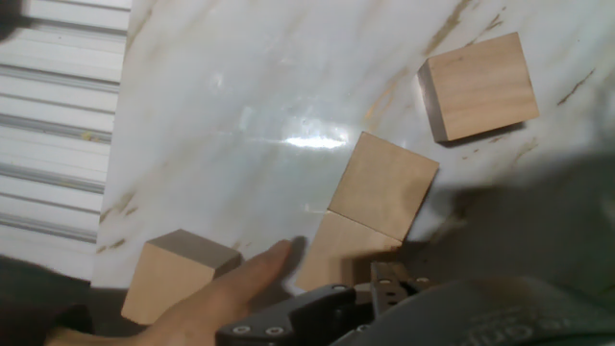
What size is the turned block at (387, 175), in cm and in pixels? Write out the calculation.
Actual size: about 5.9 cm
Endpoints: (366, 225), (400, 148)
Size in the image = sqrt((400 - 366)^2 + (225 - 148)^2) = 84 px
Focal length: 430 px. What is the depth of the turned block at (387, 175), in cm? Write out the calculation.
Depth = focal length * actual size / size in the image = 430 * 5.9 / 84 = 30.2 cm
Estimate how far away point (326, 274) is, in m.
0.309
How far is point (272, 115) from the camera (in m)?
0.370
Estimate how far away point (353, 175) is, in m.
0.304
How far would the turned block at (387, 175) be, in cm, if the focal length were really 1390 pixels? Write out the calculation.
Depth = focal length * actual size / size in the image = 1390 * 5.9 / 84 = 97.6 cm
